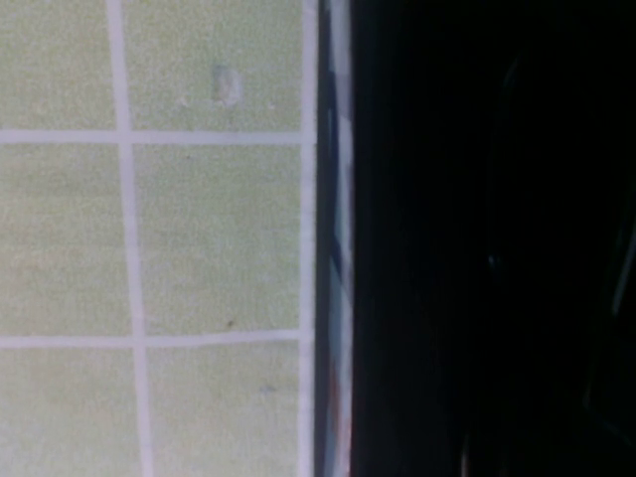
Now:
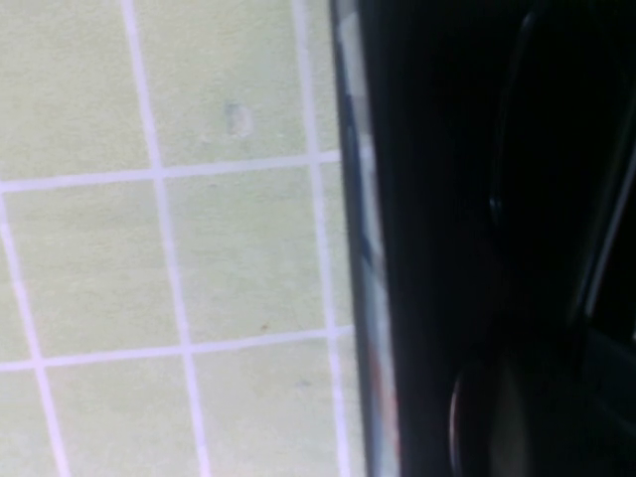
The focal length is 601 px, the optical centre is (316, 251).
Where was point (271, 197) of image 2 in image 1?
[254, 178]
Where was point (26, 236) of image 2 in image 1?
out of view
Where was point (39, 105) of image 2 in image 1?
out of view
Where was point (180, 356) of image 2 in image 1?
[131, 349]
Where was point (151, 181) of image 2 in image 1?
[116, 145]
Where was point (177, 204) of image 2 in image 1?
[145, 175]
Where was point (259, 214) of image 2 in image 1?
[239, 196]
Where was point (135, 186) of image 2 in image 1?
[97, 149]
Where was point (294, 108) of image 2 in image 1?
[290, 80]
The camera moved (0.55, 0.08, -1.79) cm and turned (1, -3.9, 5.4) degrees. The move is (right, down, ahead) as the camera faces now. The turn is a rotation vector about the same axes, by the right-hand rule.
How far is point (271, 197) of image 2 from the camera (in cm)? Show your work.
Same point in image 1: (254, 178)
Lens distortion: small
Corrected for the turn = (254, 178) rotated by (-1, 3.9, -5.4) degrees = (289, 193)
Parallax in x = 289 - 271 = 18 px
Pixels from centre = 289 - 316 = -27 px
Depth = (focal length * move right - pixels from centre * move ahead) / parallax = (601 * 0.55 - (-27) * (-1.79)) / 18 = (330.55 - 48.33) / 18 = 282.22 / 18 = 15.7 cm
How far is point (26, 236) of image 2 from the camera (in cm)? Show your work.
Same point in image 1: out of view, so can't triangulate
Depth: about 16.0 cm
